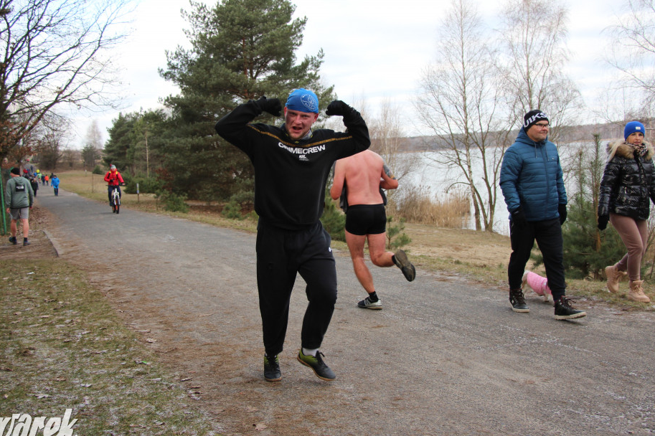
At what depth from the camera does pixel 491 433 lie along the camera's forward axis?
3.02 m

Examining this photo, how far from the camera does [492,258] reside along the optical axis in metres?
19.5

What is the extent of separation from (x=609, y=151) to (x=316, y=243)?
465 cm

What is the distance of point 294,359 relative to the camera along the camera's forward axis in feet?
14.3

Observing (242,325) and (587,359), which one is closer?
(587,359)

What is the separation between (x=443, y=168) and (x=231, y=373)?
3369 cm

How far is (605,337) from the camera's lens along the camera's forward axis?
489 centimetres

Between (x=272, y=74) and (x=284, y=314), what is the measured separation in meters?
23.5

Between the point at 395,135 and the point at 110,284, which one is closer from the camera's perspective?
the point at 110,284

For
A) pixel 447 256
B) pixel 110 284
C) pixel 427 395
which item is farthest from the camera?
pixel 447 256

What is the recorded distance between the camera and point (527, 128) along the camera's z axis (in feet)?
18.6

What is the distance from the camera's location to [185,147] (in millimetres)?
25427

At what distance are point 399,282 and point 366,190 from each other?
2280 millimetres

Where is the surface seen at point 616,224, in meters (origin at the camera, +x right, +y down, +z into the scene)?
(3.45, 0.07, 6.25)

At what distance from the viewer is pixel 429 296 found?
672 cm

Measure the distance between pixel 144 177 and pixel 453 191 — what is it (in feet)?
68.7

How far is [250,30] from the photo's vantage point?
25.3 metres

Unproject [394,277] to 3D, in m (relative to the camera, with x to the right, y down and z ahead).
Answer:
(1.04, 0.91, 8.09)

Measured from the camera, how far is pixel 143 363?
426 centimetres

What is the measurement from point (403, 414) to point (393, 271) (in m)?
5.45

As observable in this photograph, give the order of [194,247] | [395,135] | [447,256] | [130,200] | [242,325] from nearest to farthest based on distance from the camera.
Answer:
[242,325], [194,247], [447,256], [130,200], [395,135]

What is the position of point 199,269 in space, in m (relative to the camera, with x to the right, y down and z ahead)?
(-2.13, 0.85, 8.70)

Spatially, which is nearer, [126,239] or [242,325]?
[242,325]
